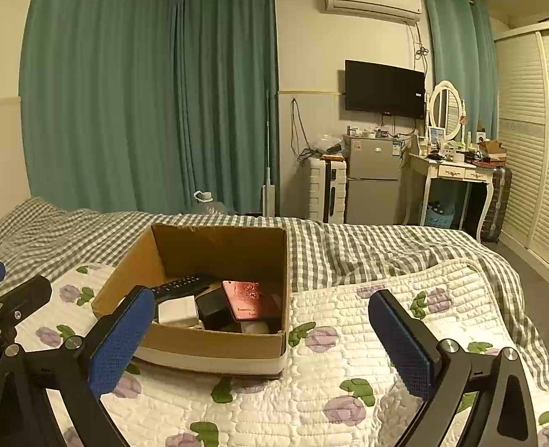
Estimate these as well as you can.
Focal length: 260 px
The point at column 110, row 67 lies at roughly 1.101 meters from the camera.
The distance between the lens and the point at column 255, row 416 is 0.225 meters.
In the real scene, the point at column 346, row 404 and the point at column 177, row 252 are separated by 0.337 meters, point to point.
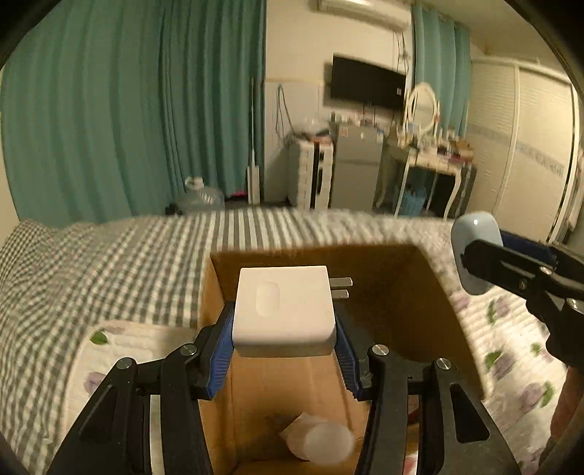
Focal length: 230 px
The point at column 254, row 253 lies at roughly 0.193 meters from the camera.
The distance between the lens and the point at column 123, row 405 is 0.042 meters.
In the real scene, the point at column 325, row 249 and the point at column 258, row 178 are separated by 1.968 meters, point to point.
